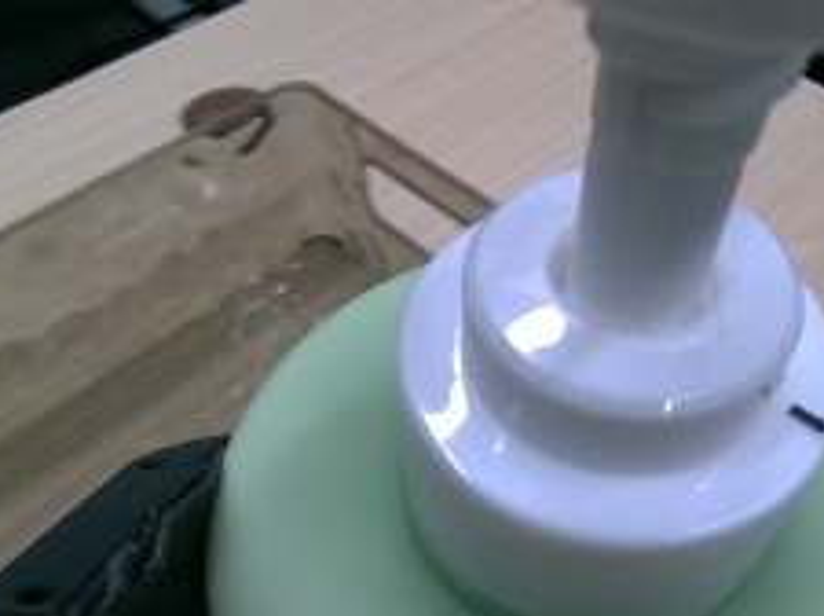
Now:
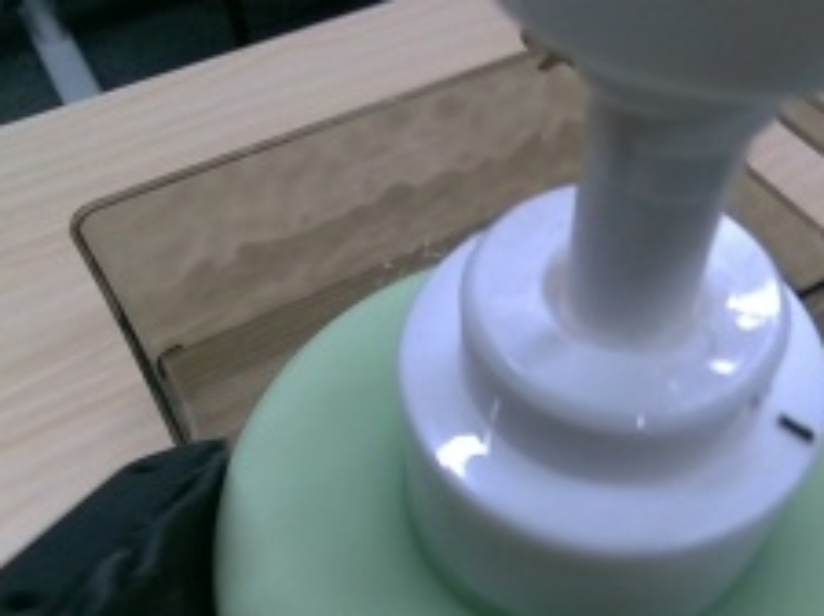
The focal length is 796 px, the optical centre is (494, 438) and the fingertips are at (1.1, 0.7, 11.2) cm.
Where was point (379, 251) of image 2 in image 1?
[13, 416]
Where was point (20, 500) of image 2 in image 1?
out of view
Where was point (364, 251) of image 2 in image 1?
out of view
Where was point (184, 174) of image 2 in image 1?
out of view
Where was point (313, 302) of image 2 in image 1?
out of view
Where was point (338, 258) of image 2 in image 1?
out of view
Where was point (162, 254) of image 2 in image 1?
out of view
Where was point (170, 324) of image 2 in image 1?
out of view
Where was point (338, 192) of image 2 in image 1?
out of view
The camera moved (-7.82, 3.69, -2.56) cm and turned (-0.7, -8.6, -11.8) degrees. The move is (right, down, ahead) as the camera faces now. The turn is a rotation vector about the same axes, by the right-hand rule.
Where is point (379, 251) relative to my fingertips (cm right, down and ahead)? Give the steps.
In image 1: (13, 416)
Lens distortion: small
With the camera's turn undone = (13, 416) rotated by (0.7, 8.6, 11.8) degrees = (177, 329)
Disparity in x = 177 − 379 = -202 px
Pixels from centre = 177 − 494 = -317 px
Depth = (focal length × move right − pixels from centre × move ahead) / disparity = (796 × (-7.82) − (-317) × (-2.56)) / (-202) = (-6224.72 − 811.52) / (-202) = -7036.24 / (-202) = 34.8 cm
Right of the camera = (x − centre x) × depth / focal length = (379 − 494) × 34.8 / 796 = -5.0 cm
Down from the camera = (y − centre y) × depth / focal length = (251 − 438) × 34.8 / 796 = -8.2 cm
Offset = (right, down, depth) − fingertips = (-5.0, -8.2, 34.8) − (1.1, 0.7, 11.2) = (-6.1, -8.9, 23.6) cm
Between the fingers? no
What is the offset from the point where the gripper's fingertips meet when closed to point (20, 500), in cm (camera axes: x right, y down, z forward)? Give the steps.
In image 1: out of view, so can't triangulate
Depth by eye ≈ 28.7 cm
Right of the camera ≈ -17.3 cm
Down from the camera ≈ 2.3 cm
Offset = (right, down, depth) − fingertips = (-17.3, 2.3, 28.7) − (1.1, 0.7, 11.2) = (-18.4, 1.6, 17.5) cm
Between the fingers? no
